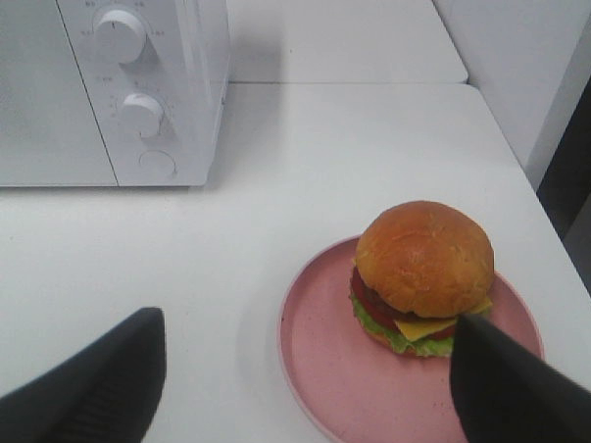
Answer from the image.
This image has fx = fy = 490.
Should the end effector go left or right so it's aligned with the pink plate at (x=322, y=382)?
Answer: right
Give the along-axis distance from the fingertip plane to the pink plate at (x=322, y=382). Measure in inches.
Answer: 8.1
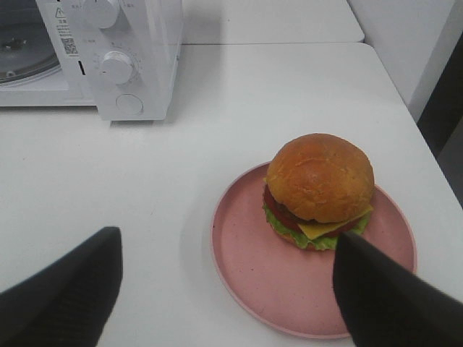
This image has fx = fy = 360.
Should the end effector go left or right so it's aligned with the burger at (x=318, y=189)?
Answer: right
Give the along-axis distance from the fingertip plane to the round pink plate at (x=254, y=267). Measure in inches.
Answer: 7.9
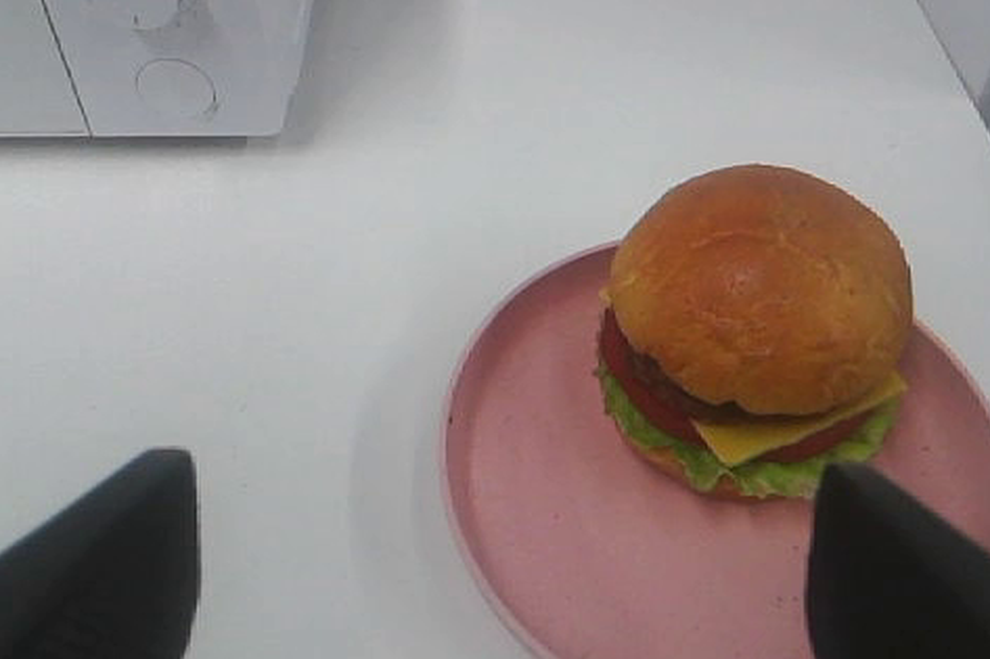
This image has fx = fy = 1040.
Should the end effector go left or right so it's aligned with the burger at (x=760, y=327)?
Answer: right
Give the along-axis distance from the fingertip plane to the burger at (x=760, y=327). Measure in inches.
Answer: 8.1
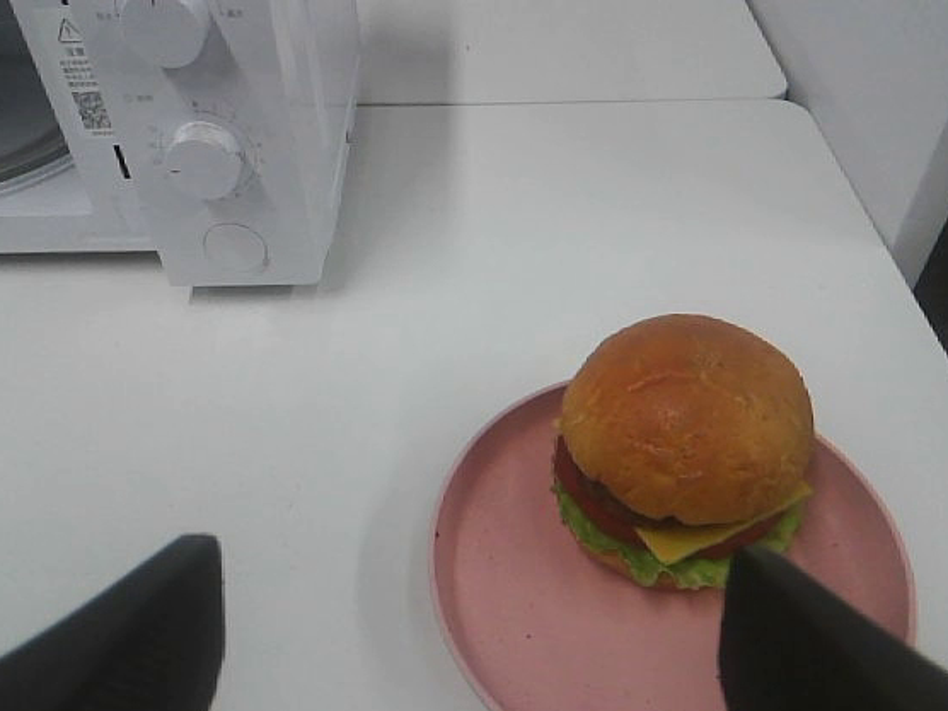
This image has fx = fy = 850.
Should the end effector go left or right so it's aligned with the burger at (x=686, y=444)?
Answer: right
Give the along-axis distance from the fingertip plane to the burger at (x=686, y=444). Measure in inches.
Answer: 7.9
